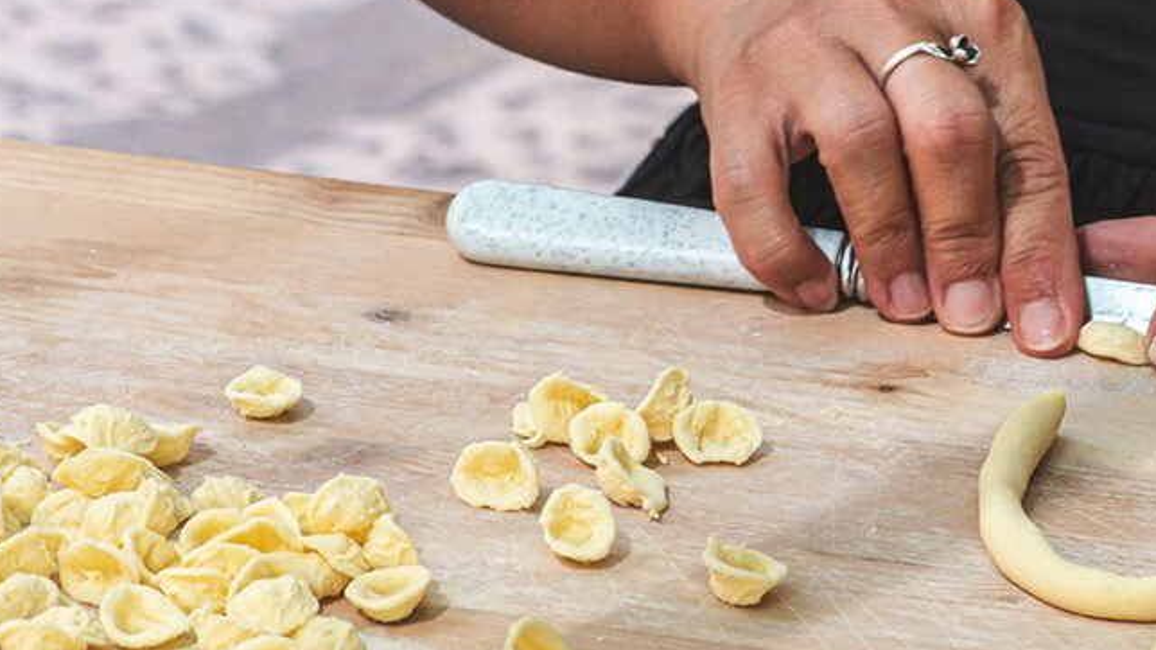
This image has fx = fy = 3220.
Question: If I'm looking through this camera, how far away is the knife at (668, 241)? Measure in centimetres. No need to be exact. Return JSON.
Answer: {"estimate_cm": 72}

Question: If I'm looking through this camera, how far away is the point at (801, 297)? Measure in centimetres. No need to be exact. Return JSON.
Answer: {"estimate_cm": 71}

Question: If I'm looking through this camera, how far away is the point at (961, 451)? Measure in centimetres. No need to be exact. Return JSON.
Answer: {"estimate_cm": 66}

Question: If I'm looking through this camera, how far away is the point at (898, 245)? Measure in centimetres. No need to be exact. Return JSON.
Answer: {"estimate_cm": 71}

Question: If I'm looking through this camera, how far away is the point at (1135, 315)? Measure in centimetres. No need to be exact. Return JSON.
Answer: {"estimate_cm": 71}

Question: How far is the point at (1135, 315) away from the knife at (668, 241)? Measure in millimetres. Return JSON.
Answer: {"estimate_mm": 105}

